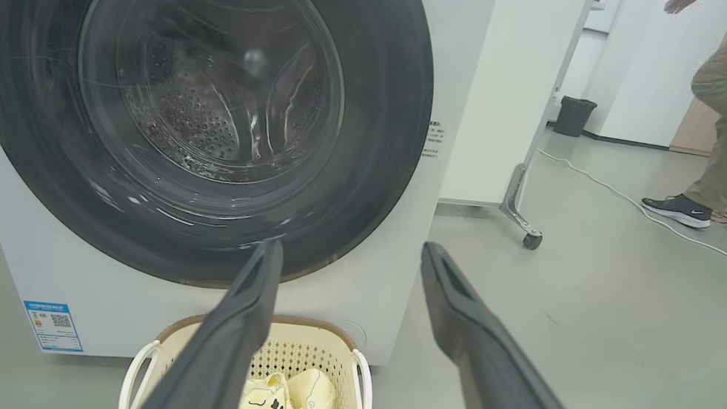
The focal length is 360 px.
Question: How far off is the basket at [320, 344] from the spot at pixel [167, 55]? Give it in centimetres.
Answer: About 45.9 cm

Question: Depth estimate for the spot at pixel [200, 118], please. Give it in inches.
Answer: About 17.9 in

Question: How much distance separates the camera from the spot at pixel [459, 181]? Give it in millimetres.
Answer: About 1282 mm

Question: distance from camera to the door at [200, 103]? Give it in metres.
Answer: About 0.446 m

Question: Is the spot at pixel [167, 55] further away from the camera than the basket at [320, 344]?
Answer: No

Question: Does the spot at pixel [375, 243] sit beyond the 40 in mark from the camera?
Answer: No

